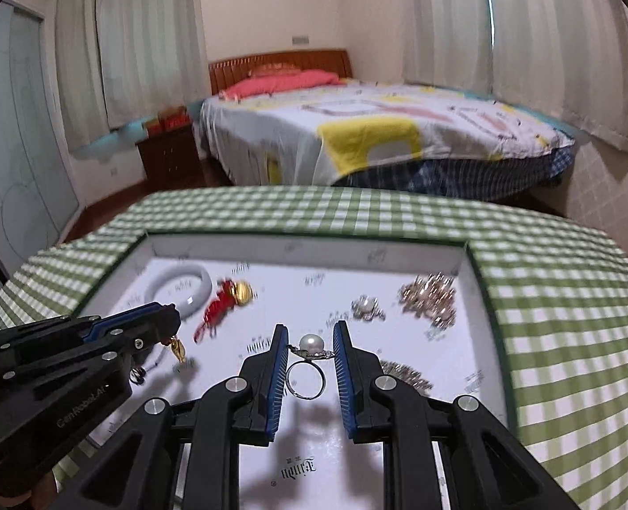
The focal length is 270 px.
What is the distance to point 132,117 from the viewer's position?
161.2 cm

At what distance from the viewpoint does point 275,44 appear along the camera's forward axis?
1923 mm

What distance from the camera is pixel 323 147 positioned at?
1.336 ft

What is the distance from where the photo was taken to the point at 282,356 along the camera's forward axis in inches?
3.84

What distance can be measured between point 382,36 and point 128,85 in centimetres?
212.3

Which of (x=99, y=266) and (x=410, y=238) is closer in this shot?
(x=410, y=238)

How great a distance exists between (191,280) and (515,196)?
1.058m

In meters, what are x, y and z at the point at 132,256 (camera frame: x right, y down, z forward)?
(-0.195, 0.000, 0.245)

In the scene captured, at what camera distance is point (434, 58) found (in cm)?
133.6

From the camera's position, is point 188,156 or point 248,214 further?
point 188,156

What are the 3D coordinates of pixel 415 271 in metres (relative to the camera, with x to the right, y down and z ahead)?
(0.085, 0.013, 0.218)

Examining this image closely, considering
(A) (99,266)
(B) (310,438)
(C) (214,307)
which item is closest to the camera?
(B) (310,438)

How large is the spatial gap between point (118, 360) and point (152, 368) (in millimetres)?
108

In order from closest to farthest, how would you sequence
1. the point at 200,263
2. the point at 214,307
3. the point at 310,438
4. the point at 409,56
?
1. the point at 310,438
2. the point at 214,307
3. the point at 200,263
4. the point at 409,56

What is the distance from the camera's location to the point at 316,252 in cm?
23.4

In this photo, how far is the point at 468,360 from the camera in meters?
0.150

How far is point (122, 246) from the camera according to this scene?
12.54 inches

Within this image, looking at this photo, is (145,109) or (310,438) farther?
(145,109)

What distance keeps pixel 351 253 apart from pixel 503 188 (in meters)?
0.798

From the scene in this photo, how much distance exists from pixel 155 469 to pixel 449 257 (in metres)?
0.227

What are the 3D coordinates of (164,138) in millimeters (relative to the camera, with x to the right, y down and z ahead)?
(-1089, -870, 1654)

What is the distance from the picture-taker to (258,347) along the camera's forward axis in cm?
17.9

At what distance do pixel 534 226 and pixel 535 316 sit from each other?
0.203m
